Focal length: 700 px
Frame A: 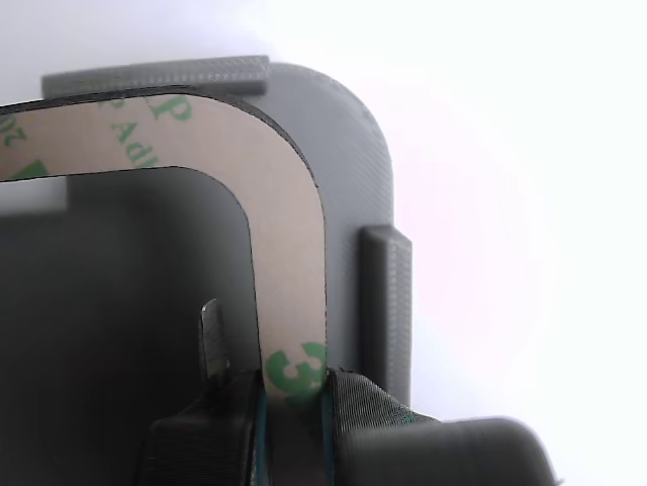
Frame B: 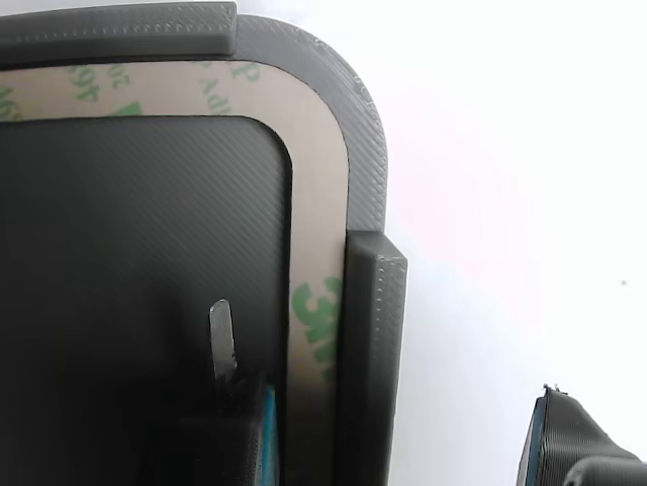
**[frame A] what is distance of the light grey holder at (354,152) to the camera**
That's 18.0 centimeters.

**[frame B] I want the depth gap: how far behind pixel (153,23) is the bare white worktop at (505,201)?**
It's 9.3 centimeters deeper.

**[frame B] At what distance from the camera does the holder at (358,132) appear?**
About 14.1 centimeters from the camera.

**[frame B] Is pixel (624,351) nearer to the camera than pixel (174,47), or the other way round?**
Going with pixel (174,47).

